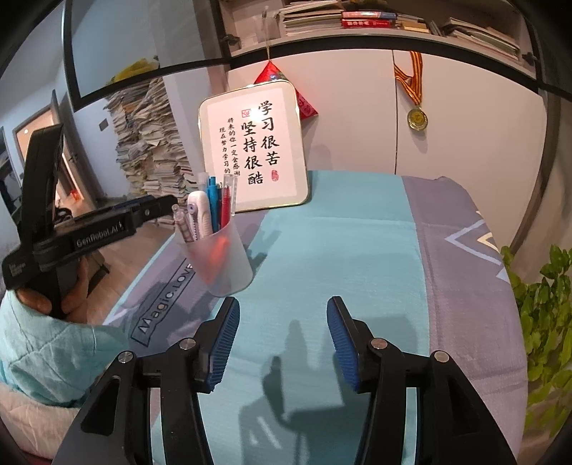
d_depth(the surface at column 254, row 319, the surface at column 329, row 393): 8 centimeters.
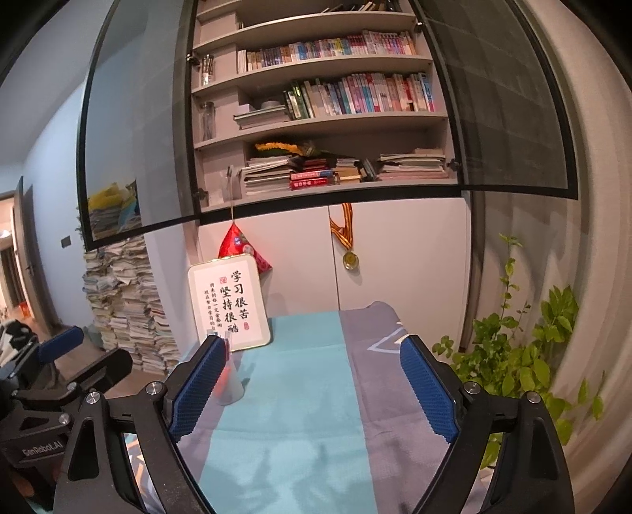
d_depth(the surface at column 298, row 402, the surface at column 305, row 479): 16 centimeters.
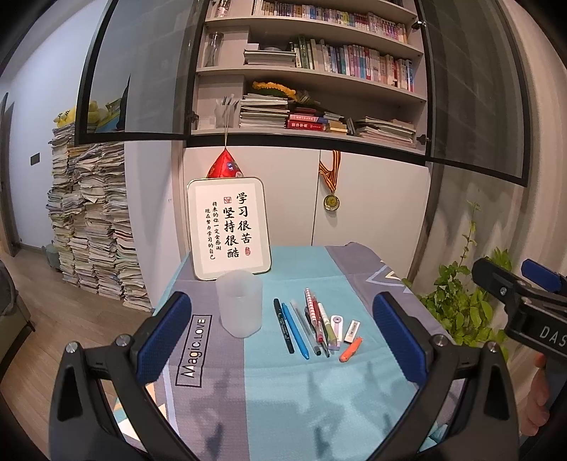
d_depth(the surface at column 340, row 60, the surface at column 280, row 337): 40 centimeters.
